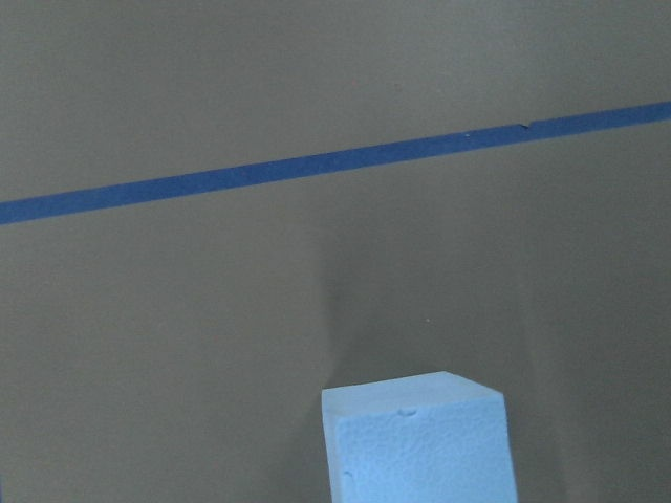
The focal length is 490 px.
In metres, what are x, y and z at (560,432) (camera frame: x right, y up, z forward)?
(0.106, -0.084, 0.229)

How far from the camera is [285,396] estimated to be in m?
0.217

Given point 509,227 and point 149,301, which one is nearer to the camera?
point 149,301

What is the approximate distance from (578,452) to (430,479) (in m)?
0.111

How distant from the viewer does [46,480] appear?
203 mm

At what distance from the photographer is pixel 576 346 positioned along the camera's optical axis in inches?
9.25

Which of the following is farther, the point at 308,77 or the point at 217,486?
the point at 308,77

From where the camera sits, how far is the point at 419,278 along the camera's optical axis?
0.230m

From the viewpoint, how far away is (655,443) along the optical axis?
23.4 cm

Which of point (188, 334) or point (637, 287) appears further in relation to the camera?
point (637, 287)

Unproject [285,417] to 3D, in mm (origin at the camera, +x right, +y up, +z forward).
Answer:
(-22, -73, 216)

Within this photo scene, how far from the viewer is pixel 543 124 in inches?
9.70

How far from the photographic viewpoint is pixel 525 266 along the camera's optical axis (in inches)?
9.32

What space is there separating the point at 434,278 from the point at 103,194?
6.16 inches

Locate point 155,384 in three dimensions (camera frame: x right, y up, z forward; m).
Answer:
(-0.078, -0.057, 0.212)

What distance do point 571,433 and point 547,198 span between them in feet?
0.372

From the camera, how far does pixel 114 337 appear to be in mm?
212

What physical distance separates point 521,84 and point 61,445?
0.273 metres

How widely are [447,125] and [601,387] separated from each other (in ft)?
0.484

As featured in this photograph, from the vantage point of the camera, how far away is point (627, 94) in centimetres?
25.4

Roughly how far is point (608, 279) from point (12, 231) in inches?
10.99
